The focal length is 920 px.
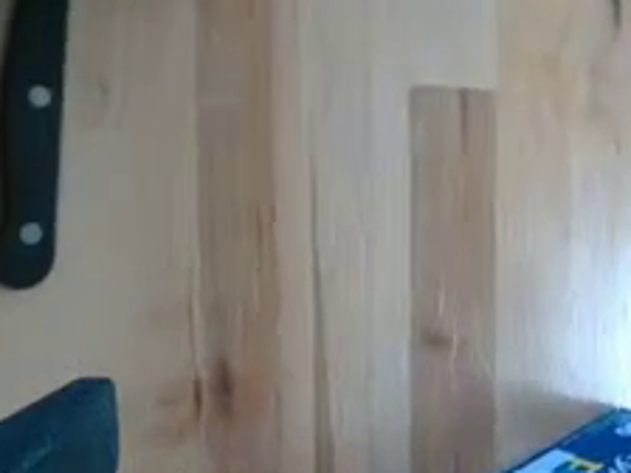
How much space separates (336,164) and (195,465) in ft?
0.38

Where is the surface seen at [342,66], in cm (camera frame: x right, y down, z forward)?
(1.0, -6.1, 32.7)

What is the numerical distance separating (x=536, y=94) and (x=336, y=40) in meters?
0.10

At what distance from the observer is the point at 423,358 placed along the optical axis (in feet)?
1.16

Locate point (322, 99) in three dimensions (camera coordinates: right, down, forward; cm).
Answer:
(0.3, -4.8, 32.4)

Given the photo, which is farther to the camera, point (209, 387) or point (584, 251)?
point (584, 251)

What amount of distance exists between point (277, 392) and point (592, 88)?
19.4 centimetres

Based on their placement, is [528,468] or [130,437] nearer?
[130,437]

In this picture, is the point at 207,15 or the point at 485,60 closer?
the point at 207,15

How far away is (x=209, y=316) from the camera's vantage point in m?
0.30

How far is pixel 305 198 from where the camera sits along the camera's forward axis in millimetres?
322

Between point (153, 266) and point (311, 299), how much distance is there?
2.41 inches

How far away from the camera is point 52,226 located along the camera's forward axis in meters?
0.27

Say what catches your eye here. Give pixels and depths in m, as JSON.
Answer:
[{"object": "dark-handled knife", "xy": [32, 63], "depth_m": 0.261}]

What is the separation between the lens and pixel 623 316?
415mm

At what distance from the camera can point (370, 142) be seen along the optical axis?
335 millimetres

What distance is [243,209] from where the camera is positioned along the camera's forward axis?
12.19 inches

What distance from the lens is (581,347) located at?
0.40 metres
